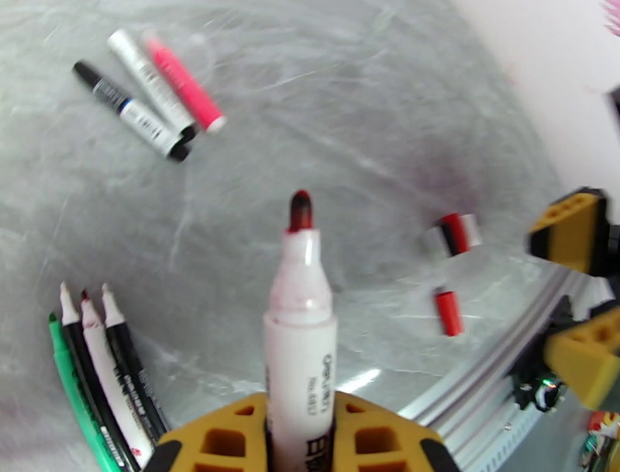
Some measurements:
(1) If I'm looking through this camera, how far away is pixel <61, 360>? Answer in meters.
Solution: Around 0.149 m.
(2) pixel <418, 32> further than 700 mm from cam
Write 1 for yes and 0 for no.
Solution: 0
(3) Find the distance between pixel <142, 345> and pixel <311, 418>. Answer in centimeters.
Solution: Around 16.4 cm.
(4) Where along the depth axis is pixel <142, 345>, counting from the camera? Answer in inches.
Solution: Around 7.2 in.
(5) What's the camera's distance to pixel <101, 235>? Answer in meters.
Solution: Around 0.188 m.
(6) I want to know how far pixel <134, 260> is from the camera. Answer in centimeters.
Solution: Around 19.3 cm.
